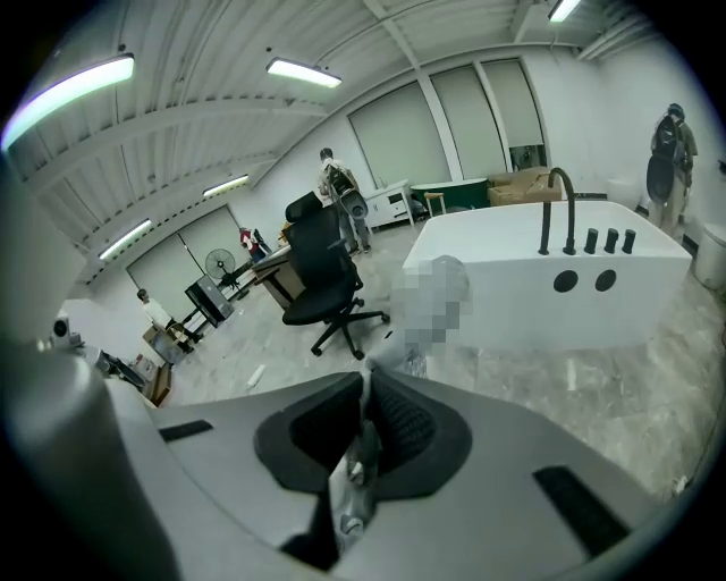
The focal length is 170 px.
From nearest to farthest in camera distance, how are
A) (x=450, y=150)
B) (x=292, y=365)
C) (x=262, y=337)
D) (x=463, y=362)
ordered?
(x=463, y=362) → (x=292, y=365) → (x=262, y=337) → (x=450, y=150)

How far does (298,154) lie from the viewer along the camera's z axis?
3363 millimetres

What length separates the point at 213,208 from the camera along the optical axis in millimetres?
3669

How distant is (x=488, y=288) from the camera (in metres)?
0.62

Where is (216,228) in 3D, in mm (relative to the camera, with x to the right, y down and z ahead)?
(-4264, -1739, 3839)

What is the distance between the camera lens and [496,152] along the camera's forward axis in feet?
6.50

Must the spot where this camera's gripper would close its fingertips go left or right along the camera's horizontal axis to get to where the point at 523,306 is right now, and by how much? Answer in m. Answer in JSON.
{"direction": "right", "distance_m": 0.683}

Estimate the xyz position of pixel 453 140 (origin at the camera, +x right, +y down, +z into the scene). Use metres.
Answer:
(1.491, -2.539, 2.175)

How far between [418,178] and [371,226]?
51.86 inches

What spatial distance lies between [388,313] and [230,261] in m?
4.55

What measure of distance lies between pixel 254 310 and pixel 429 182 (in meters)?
4.05

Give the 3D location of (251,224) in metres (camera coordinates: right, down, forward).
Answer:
(-3.571, -2.047, 4.607)

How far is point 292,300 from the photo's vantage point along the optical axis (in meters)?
1.26

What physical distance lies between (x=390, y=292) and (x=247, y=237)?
333.5 centimetres

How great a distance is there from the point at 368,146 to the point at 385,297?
10.515 feet

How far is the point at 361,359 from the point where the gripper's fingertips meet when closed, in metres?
1.12

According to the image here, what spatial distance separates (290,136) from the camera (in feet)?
9.91

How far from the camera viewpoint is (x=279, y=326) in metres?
1.98

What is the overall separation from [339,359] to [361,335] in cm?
25.3

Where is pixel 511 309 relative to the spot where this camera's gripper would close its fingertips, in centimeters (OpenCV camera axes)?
(64.4, 3.4, 51.0)

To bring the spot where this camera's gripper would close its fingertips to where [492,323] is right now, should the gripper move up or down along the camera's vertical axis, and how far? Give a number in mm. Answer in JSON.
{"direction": "down", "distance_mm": 114}

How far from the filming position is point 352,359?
1183 millimetres

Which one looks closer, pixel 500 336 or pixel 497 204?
pixel 500 336

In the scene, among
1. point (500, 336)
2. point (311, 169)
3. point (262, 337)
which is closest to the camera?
point (500, 336)

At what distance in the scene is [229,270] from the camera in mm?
3824

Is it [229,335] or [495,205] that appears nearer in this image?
[495,205]

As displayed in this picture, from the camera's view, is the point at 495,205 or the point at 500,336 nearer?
the point at 500,336
